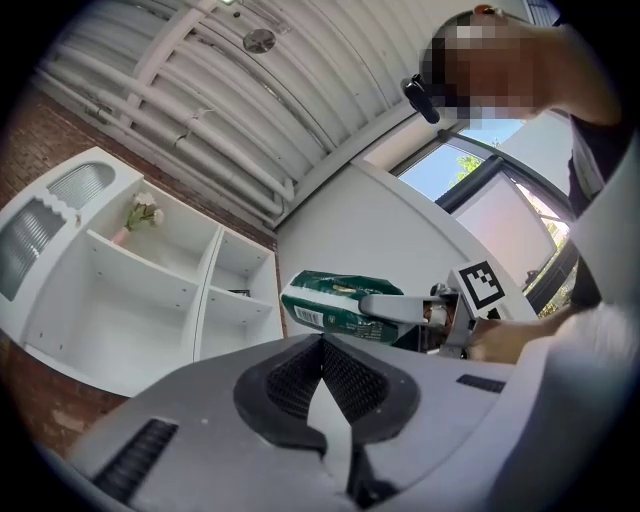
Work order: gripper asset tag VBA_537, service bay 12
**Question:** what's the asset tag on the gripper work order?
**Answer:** VBA_537

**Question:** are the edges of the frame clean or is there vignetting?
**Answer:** There's heavy vignetting, with the corners going black around a fisheye view.

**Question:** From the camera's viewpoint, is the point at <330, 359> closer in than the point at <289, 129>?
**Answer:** Yes.

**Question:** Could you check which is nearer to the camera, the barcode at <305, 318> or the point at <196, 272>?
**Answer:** The barcode at <305, 318>.

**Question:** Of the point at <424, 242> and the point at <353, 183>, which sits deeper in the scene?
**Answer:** The point at <353, 183>.

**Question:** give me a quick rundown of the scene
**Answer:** A wide-angle view shows a mostly empty white cabinet against a brick wall, with some pale flowers in one compartment. A second gripper with a square black-and-white marker is holding a green package, and a person with a pixelated face is at the upper right. White pipes and beams run along the ceiling, and there are windows on the right.

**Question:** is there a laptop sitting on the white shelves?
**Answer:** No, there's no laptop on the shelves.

